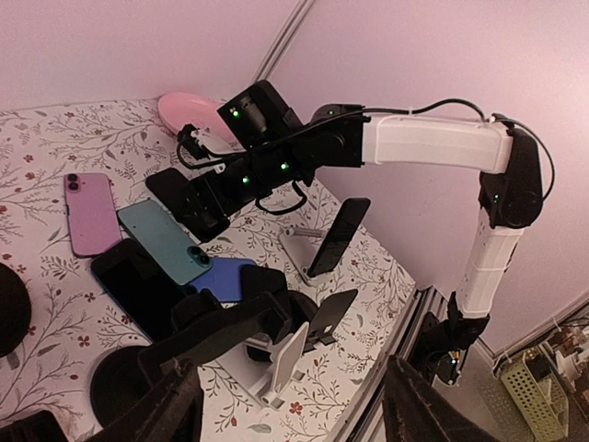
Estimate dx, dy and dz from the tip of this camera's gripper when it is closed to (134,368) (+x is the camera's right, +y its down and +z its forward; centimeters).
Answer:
(-15.8, 10.2, 17.1)

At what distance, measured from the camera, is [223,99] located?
2.708ft

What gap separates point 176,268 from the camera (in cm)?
37.6

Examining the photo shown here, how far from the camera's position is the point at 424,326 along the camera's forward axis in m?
0.59

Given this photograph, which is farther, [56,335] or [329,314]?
[329,314]

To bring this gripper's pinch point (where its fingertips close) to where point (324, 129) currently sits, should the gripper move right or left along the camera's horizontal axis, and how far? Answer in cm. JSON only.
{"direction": "right", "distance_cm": 3.4}

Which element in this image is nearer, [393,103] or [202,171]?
[202,171]

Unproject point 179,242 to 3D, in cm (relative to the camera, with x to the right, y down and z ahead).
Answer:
(-15.3, 3.5, 40.8)

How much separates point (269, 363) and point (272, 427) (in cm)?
8.4

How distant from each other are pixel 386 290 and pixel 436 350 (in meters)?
0.17

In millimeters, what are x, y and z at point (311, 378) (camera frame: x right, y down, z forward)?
(27, 218, 386)

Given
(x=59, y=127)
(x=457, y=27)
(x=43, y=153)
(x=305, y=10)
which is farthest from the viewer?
(x=305, y=10)

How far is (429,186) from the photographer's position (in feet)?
2.25

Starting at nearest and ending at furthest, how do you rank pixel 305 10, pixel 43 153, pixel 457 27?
pixel 43 153
pixel 457 27
pixel 305 10

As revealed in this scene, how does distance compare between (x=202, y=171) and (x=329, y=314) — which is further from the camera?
(x=202, y=171)

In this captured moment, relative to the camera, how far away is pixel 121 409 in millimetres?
229

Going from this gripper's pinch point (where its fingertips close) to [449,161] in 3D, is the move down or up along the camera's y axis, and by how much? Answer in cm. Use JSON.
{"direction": "up", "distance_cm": 11.4}

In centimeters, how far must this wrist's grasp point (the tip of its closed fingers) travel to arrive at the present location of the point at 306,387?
32.8

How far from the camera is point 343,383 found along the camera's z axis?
0.40 m

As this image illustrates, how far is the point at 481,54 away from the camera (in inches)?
21.02

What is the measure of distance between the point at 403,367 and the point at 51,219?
1.392ft

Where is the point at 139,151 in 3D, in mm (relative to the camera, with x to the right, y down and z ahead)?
(-269, -115, 504)

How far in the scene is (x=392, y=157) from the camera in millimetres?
331

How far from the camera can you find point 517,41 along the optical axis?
18.88 inches

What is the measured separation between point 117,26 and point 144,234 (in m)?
0.39

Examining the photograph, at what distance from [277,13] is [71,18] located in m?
0.51

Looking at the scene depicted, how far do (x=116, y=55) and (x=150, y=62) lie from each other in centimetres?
8.4
